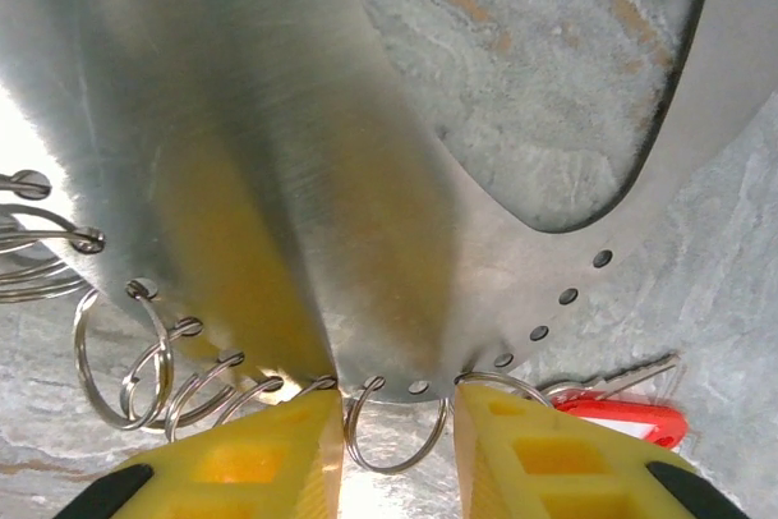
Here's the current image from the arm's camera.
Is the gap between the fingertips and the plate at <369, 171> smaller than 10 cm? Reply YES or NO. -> YES
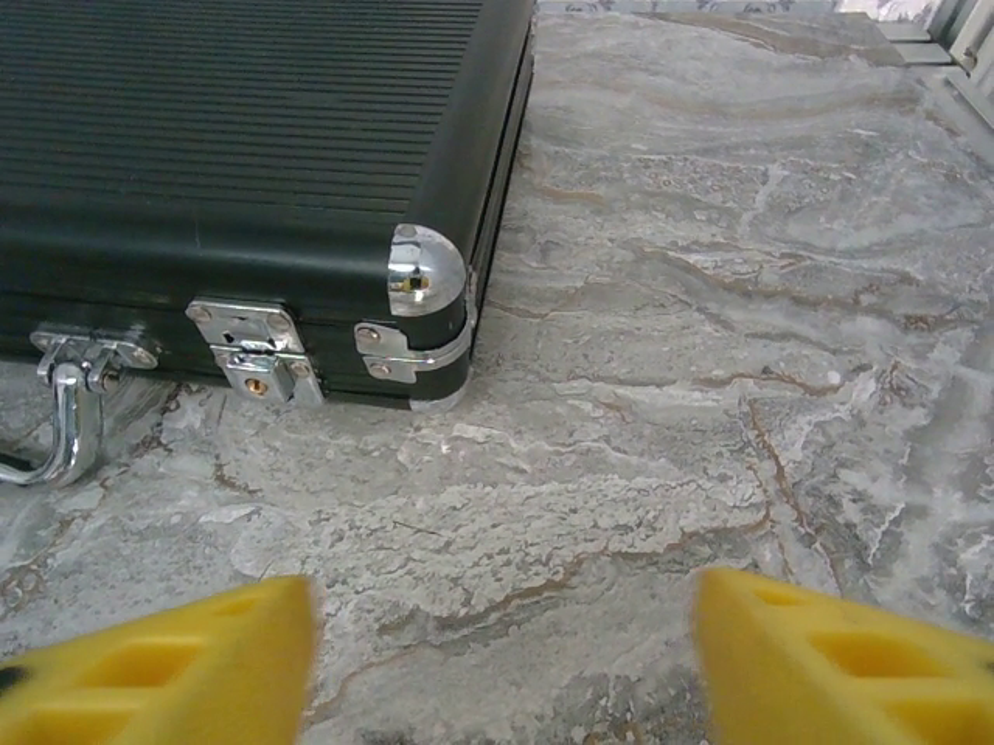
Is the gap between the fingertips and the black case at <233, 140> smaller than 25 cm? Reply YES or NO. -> YES
